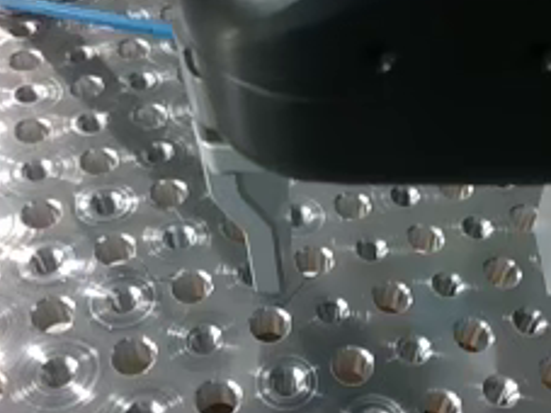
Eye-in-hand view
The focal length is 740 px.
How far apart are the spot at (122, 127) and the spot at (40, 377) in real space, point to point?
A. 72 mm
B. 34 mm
A.
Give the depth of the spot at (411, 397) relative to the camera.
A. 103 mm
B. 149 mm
B.
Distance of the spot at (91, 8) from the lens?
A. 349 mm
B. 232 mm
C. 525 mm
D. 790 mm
B.
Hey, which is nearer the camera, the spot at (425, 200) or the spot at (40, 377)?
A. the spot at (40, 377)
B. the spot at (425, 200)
A.
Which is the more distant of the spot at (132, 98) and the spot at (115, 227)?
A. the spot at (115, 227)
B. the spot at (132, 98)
B.
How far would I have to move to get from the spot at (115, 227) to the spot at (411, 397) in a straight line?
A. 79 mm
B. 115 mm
A.
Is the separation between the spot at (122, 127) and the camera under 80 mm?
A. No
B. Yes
A.
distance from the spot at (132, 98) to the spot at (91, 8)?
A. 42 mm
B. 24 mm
A.
